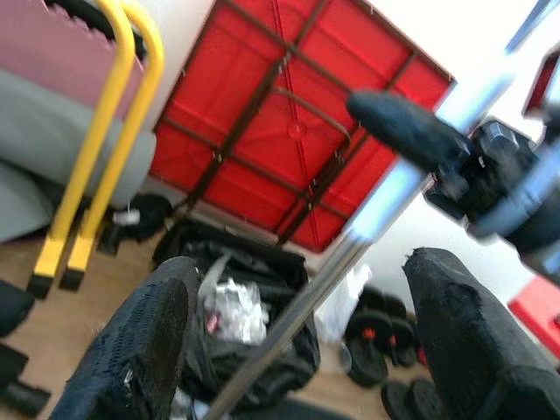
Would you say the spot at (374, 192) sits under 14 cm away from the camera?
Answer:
No
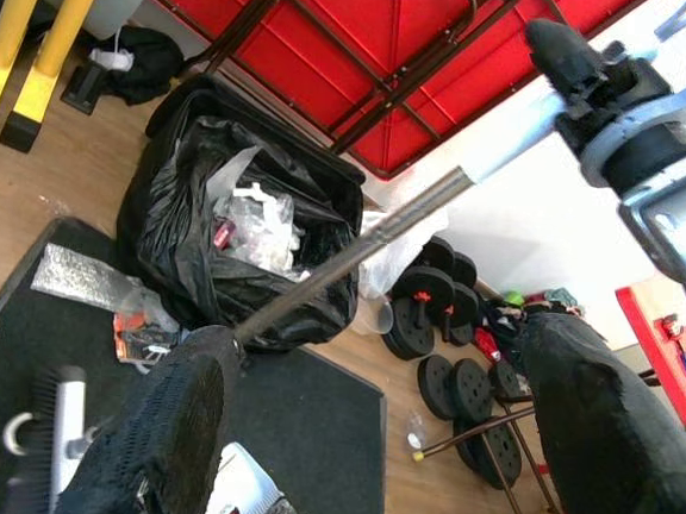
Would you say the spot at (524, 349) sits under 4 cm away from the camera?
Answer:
No
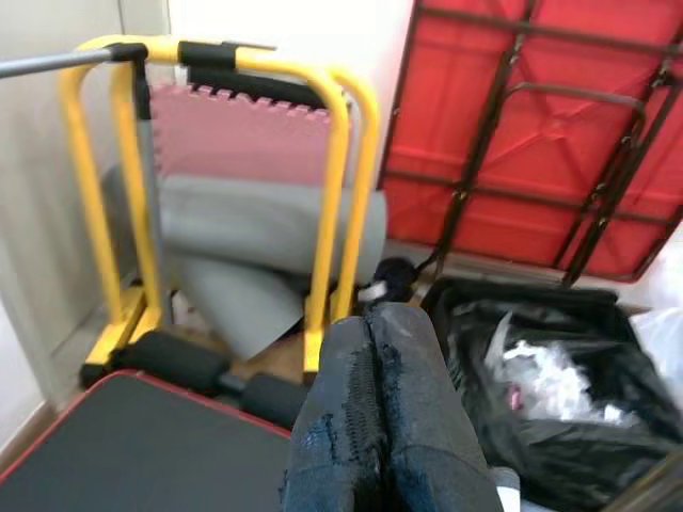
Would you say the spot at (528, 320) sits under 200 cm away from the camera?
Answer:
Yes
